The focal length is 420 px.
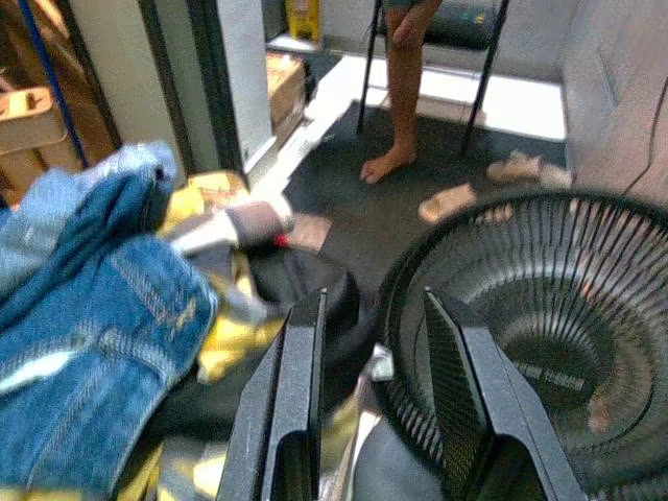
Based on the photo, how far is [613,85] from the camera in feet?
3.428

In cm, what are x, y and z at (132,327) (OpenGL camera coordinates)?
(-11.5, -4.6, -23.4)

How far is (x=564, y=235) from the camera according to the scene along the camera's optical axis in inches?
15.50

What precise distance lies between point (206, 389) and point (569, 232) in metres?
0.340

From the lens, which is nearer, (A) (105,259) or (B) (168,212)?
(A) (105,259)

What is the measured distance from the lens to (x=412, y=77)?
115.4cm

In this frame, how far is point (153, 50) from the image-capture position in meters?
0.837

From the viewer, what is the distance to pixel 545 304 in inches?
16.07

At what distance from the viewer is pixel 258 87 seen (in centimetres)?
110.7

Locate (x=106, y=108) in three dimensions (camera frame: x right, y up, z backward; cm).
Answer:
(-55.5, 32.8, -100.9)

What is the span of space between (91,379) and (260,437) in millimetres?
184

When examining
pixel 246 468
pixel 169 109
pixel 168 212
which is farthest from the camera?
pixel 169 109

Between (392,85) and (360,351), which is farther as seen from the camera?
(392,85)

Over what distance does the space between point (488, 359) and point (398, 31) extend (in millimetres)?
1148

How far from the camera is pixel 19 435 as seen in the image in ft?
0.624

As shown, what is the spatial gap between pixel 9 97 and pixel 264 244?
1124 millimetres

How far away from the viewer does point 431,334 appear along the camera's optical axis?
0.105m

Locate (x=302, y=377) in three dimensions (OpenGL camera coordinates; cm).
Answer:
(-0.6, -2.4, -7.6)

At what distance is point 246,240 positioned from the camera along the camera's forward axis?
329mm

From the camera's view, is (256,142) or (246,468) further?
(256,142)

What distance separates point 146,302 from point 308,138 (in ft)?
3.888

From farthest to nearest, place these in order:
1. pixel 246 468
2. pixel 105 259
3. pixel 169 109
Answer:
pixel 169 109
pixel 105 259
pixel 246 468

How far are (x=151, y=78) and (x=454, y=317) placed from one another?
98.5 cm
